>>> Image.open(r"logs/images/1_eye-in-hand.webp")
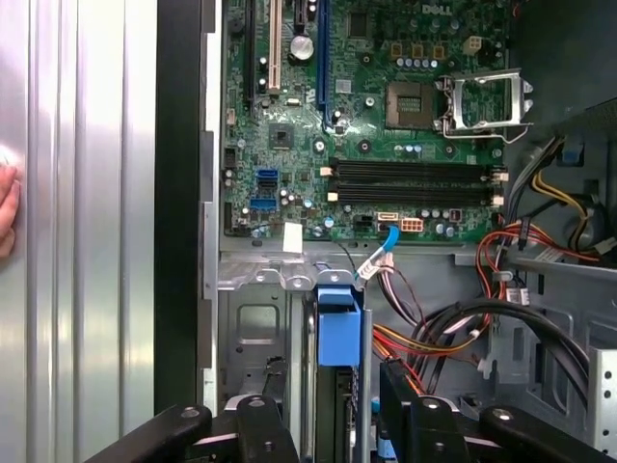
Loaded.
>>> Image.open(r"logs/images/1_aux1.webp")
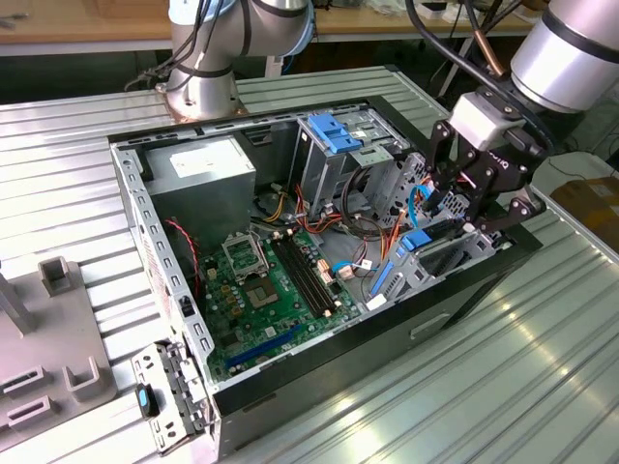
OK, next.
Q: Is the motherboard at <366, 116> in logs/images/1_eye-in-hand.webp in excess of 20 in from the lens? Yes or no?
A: no
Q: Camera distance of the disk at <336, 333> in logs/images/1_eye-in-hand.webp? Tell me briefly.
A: Looks like 7.4 in.
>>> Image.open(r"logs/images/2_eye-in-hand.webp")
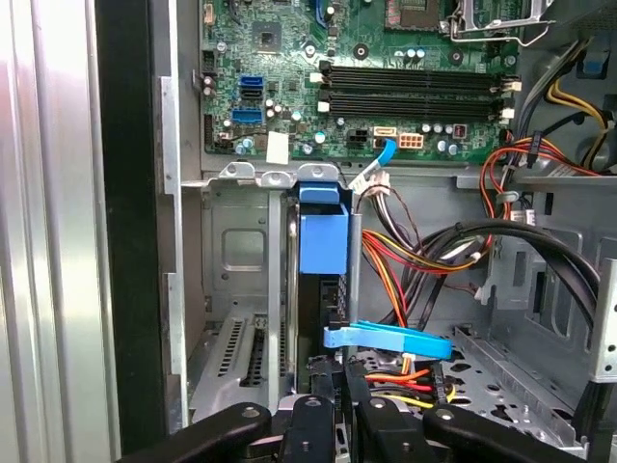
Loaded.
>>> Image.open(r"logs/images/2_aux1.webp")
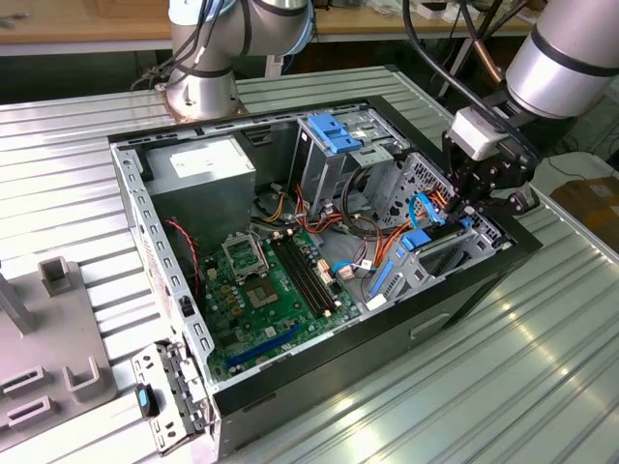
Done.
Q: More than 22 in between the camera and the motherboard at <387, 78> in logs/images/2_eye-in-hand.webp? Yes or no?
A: no
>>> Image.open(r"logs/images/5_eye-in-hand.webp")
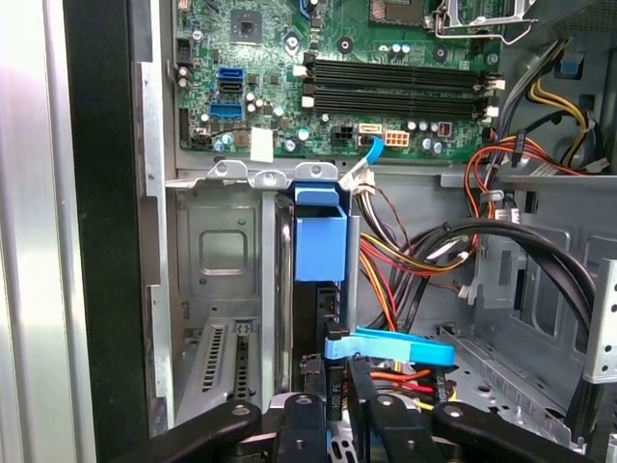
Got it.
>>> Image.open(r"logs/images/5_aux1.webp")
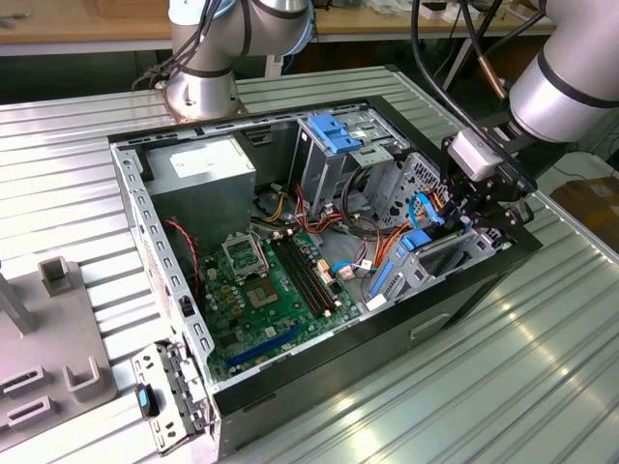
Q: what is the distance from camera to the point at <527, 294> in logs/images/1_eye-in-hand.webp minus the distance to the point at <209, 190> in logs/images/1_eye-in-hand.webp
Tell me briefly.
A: Just about 4.9 in.
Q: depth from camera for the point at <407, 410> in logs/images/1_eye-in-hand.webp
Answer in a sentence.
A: I'd estimate 4.2 in.
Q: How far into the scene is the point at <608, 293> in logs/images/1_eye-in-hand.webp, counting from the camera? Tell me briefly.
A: 8.8 in from the camera.
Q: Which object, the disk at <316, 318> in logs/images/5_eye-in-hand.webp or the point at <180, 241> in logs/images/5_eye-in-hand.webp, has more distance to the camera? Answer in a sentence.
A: The point at <180, 241> in logs/images/5_eye-in-hand.webp is more distant.
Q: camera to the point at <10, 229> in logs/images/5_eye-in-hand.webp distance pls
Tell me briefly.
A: Somewhere near 11.2 in.
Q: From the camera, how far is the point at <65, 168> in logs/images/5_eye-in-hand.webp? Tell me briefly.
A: About 11.1 in.
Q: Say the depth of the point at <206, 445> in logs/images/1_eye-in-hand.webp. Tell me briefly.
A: Maybe 3.7 in.
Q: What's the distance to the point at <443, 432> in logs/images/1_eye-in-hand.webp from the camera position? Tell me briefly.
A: Roughly 3.6 in.
